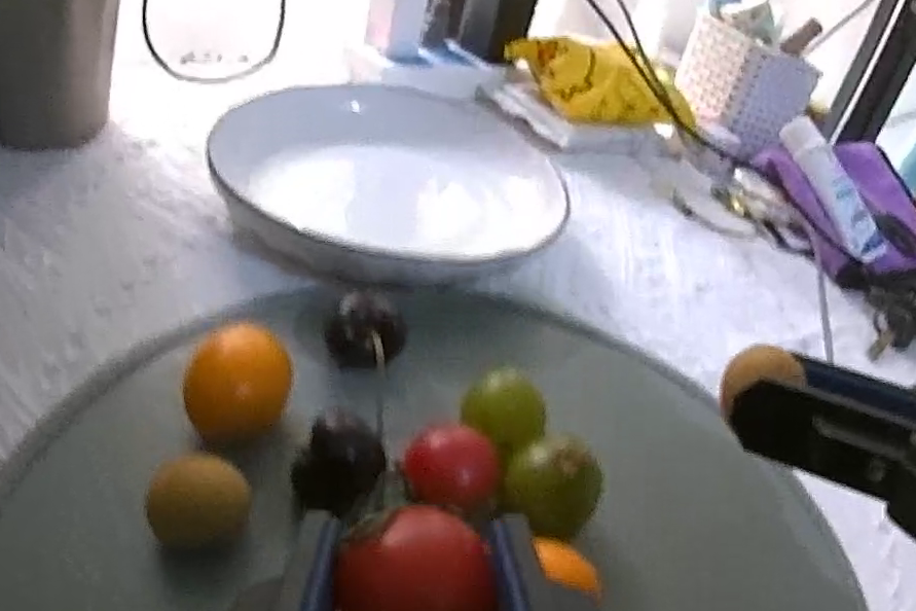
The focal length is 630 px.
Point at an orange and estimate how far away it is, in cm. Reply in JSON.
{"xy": [240, 375], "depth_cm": 17.4}
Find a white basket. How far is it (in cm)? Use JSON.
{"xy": [736, 82], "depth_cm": 42.7}
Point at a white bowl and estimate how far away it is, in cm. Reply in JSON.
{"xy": [394, 185], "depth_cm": 31.7}
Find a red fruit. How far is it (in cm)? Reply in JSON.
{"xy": [411, 579], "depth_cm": 10.3}
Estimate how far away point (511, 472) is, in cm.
18.0
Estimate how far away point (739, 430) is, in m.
0.13
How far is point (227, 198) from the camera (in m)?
0.24
